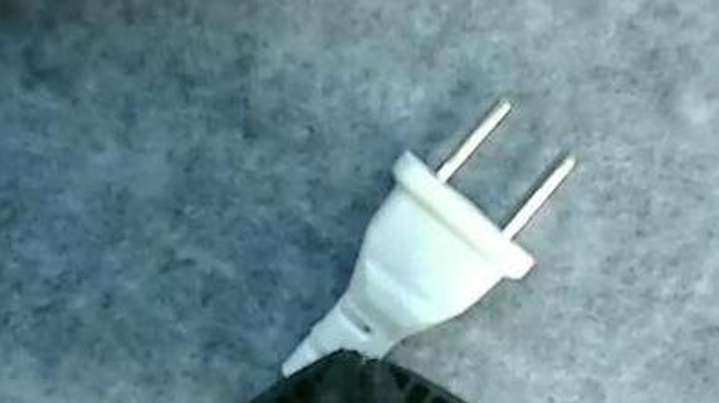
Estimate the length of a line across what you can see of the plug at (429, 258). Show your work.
Actual size ~ 2.1 cm
Edges: (369, 224), (487, 291)
Apparent size = sqrt((487 - 369)**2 + (291 - 224)**2) = 136 px
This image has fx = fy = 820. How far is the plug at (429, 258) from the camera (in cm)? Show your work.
Distance from the camera = focal length * actual size / apparent size = 820 * 2.1 / 136 = 12.7 cm
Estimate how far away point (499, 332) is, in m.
0.134
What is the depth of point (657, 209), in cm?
13.4
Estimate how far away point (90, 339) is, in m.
0.130
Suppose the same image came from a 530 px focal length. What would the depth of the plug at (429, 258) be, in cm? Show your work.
Distance from the camera = focal length * actual size / apparent size = 530 * 2.1 / 136 = 8.2 cm
